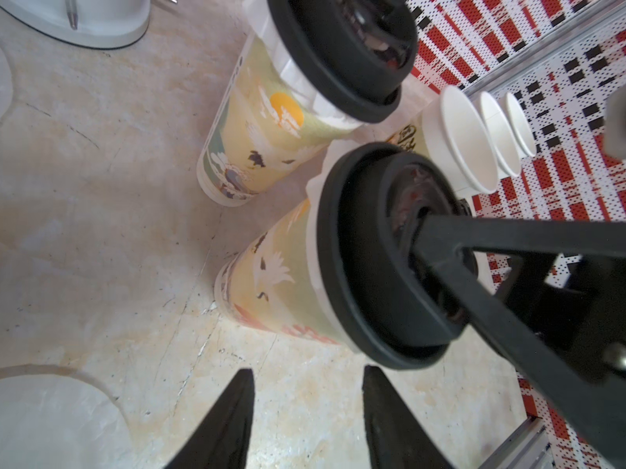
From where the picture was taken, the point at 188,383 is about 20 cm away.
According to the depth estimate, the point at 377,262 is 9 cm from the camera.
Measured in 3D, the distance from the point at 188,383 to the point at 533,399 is 71 cm.
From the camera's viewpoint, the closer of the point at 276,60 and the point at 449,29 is the point at 276,60.
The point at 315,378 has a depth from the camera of 27 cm.
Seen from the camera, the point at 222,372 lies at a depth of 22 cm.
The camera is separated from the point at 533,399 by 58 cm.
